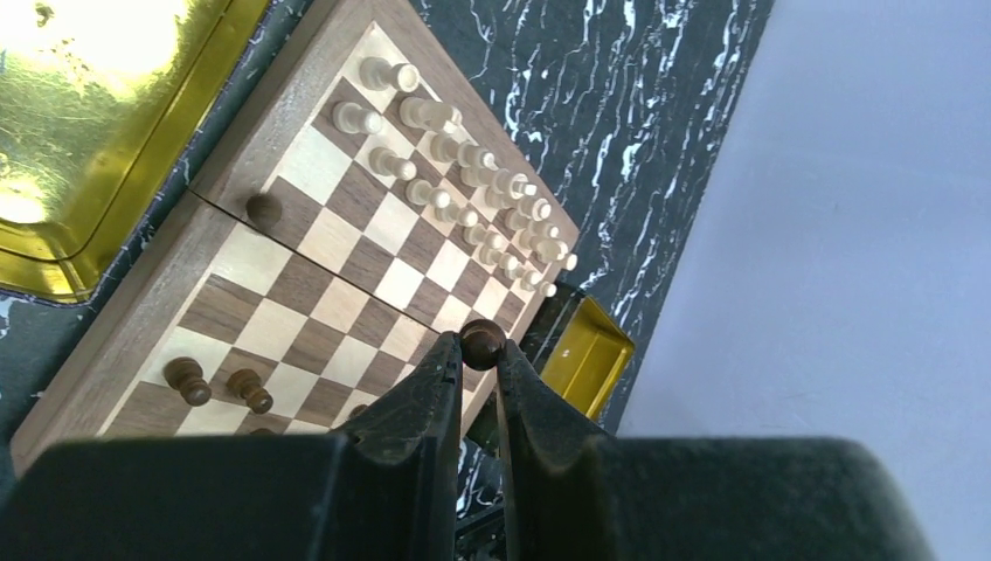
* **lens-to-gold tray at (115,64) distance:** 8.0 in
* **the dark pawn at (483,336) width:** 0.4 in
* **range the dark pawn at (483,336) to the gold tray at (115,64):** 7.7 in
